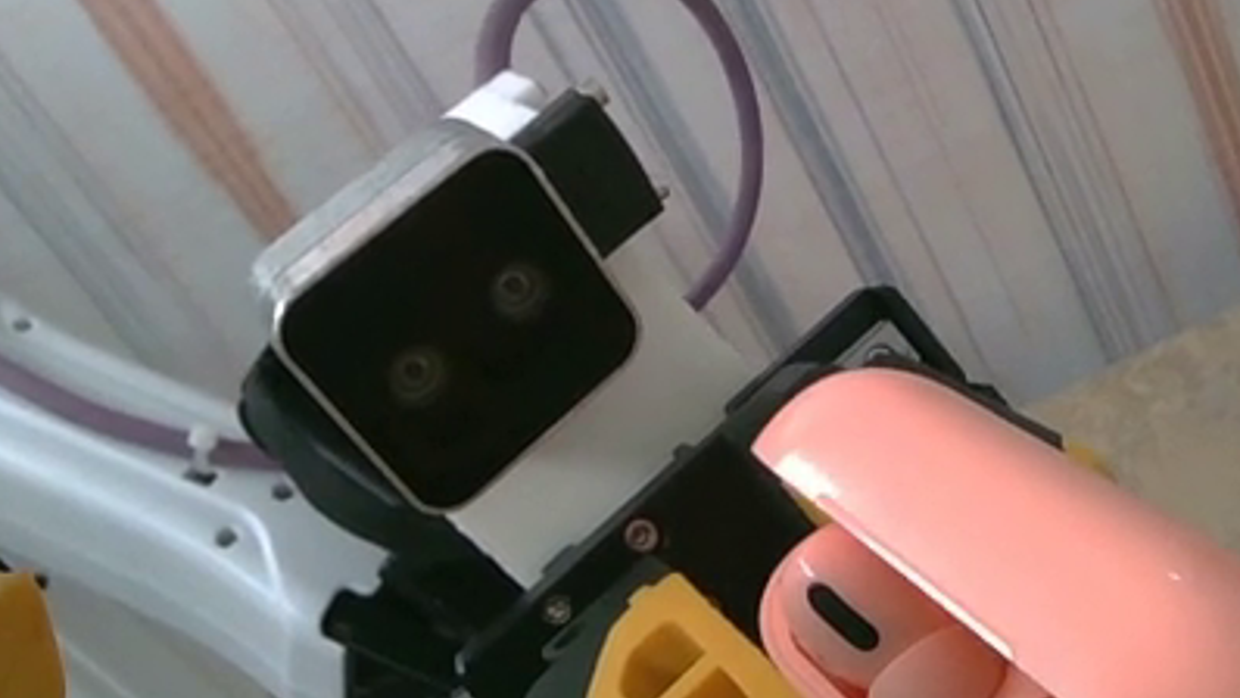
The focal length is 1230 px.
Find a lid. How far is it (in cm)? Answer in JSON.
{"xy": [1138, 621], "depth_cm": 8.4}
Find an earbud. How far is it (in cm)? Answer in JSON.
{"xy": [867, 627], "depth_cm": 11.3}
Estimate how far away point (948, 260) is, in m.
0.76
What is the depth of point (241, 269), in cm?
73.4
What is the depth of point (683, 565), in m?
0.18
